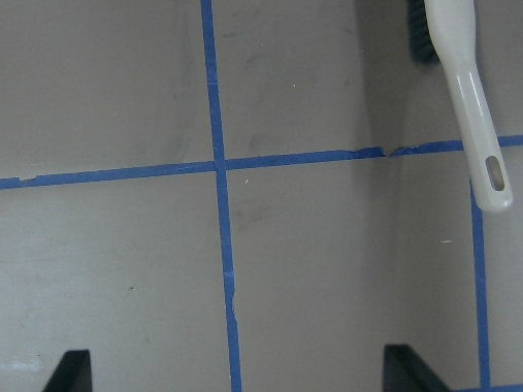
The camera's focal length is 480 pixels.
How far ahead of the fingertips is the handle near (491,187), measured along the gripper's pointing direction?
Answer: 20.8 cm
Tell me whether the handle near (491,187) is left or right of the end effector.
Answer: right
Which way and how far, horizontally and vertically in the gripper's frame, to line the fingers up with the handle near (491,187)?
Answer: 20.7 cm right / 3.6 cm up
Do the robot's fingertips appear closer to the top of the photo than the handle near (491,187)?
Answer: no
